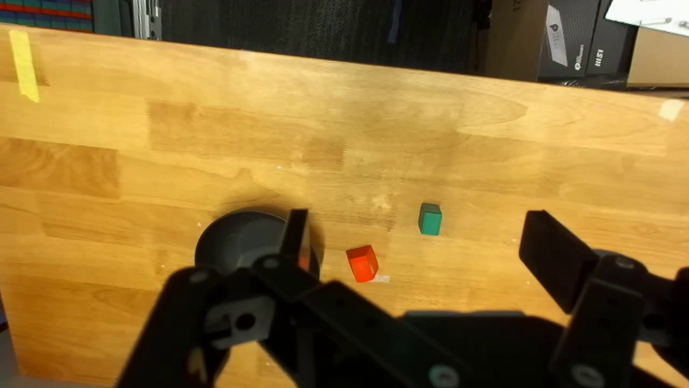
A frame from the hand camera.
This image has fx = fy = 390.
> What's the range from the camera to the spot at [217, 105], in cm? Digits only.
53.2
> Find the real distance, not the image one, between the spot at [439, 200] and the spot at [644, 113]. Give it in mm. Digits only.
273
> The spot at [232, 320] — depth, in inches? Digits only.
4.4
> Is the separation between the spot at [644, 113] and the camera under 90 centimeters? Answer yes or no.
Yes
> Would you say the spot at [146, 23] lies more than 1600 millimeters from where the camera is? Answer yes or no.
No
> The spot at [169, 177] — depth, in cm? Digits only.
57.3
